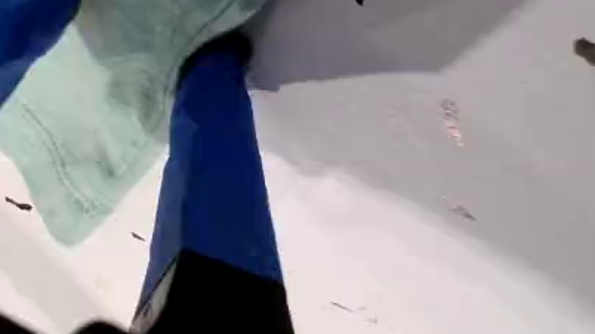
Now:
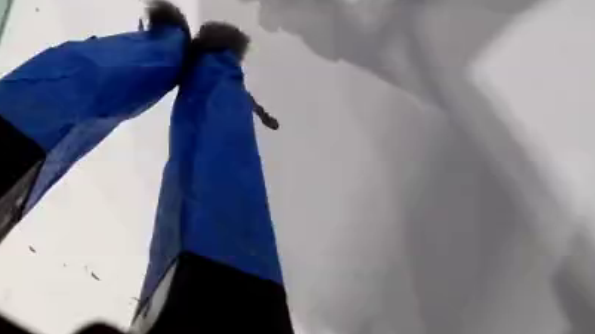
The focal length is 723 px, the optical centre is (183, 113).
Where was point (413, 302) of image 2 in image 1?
out of view
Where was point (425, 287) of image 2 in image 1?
out of view
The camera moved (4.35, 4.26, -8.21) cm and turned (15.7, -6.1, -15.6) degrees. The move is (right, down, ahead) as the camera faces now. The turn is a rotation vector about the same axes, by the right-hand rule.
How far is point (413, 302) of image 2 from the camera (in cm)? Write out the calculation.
Match in image 1: out of view, so can't triangulate
Depth ≈ 16.9 cm
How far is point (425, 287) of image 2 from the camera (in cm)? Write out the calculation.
Match in image 1: out of view, so can't triangulate
Depth ≈ 16.6 cm
